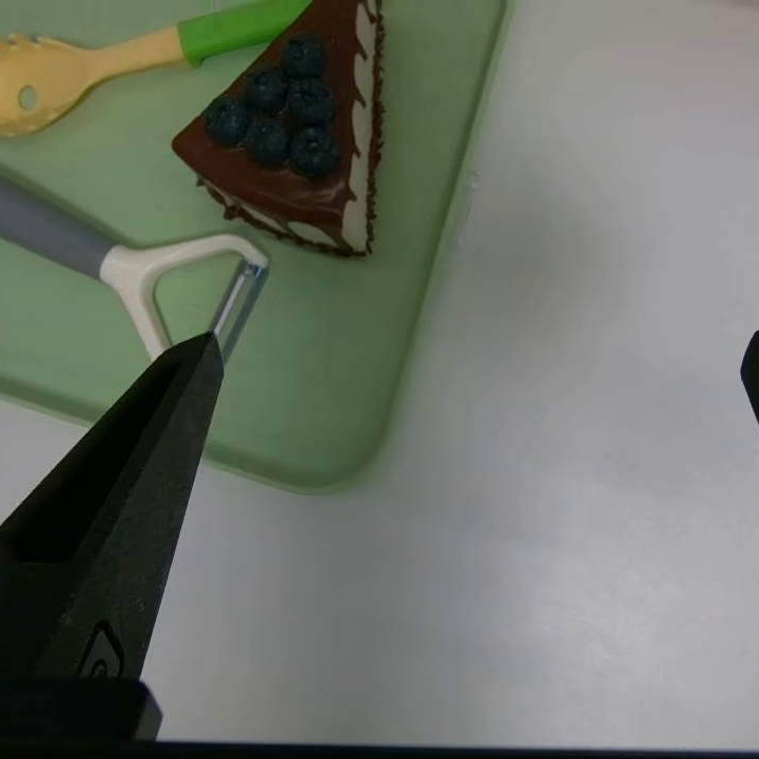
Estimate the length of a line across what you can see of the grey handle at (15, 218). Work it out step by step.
Physical size ≈ 2.2 cm
Edges: (5, 239), (30, 192)
Size in the image = sqrt((30 - 5)^2 + (239 - 192)^2) = 53 px
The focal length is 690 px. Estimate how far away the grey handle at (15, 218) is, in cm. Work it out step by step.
Depth = focal length * physical size / size in the image = 690 * 2.2 / 53 = 28.6 cm
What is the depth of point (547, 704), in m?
0.272
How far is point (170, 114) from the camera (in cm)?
28.4
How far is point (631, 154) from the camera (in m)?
0.264
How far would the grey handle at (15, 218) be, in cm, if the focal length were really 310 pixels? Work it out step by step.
Depth = focal length * physical size / size in the image = 310 * 2.2 / 53 = 12.9 cm
